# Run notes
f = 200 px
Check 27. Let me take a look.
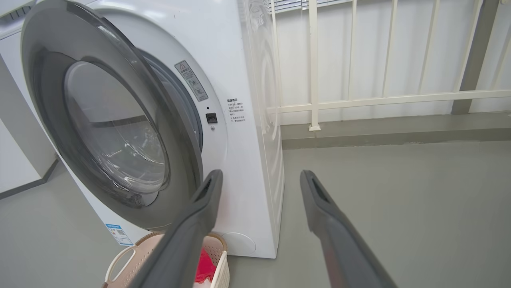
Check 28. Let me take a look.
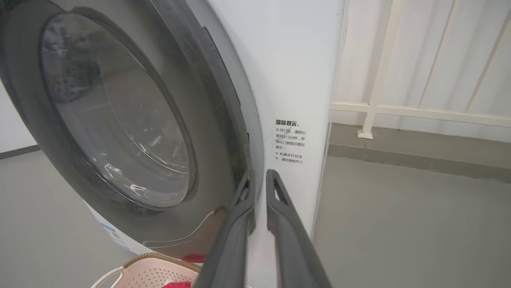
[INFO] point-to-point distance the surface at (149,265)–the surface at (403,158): 111.5 cm
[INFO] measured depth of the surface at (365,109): 99.8 cm
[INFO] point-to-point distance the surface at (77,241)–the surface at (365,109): 136.0 cm
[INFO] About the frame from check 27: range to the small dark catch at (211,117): 42.4 cm
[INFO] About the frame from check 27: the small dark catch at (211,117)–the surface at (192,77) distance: 8.8 cm
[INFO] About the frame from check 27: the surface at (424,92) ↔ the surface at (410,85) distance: 10.3 cm
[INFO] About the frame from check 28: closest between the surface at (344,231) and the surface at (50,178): the surface at (344,231)
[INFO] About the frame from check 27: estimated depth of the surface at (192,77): 38.9 cm
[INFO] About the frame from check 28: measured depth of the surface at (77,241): 66.7 cm
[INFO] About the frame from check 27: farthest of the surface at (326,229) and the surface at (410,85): the surface at (410,85)
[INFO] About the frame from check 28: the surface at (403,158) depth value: 93.6 cm
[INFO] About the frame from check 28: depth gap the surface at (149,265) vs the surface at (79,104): 14.0 cm
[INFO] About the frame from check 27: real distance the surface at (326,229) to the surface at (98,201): 77.3 cm
